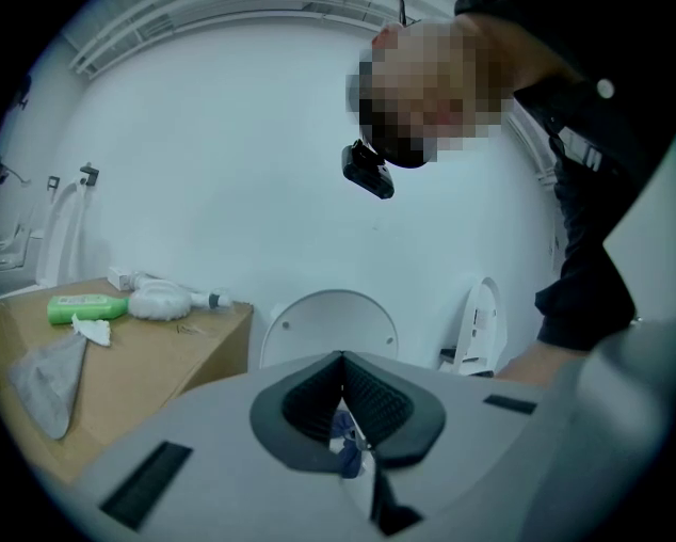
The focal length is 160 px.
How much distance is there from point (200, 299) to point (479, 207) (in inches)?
53.15

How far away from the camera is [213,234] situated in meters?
0.48

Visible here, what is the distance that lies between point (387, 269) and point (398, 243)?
0.372 ft

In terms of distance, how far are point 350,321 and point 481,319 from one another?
79.4cm

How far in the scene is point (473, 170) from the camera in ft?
2.27

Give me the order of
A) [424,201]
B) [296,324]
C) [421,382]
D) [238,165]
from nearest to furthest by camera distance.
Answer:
[421,382]
[296,324]
[238,165]
[424,201]

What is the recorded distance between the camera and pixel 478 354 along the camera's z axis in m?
0.65

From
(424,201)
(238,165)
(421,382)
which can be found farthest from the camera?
(424,201)

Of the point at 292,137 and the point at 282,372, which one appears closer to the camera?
the point at 282,372

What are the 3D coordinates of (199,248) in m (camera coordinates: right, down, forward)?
(-0.496, -0.083, 0.473)

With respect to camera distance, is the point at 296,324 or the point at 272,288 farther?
the point at 272,288

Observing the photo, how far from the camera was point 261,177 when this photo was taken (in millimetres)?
495

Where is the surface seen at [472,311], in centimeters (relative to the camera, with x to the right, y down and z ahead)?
(64.5, 19.1, 62.6)

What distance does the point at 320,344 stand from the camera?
36.9cm

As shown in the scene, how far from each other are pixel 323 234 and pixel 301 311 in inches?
11.86

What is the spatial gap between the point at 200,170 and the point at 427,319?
1.15 m

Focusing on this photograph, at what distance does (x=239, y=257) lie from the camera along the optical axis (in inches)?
20.01

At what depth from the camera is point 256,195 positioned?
1.635 ft

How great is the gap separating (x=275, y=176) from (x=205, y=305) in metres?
0.49

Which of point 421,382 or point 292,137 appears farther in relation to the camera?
point 292,137

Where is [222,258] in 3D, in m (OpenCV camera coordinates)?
(-0.407, -0.044, 0.495)

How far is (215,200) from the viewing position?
46.8 cm

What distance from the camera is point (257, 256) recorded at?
1.709 feet
